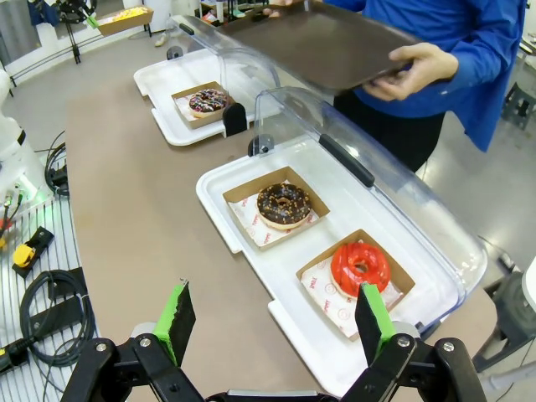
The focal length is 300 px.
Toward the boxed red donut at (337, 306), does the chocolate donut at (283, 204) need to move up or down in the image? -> down
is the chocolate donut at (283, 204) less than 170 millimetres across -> yes
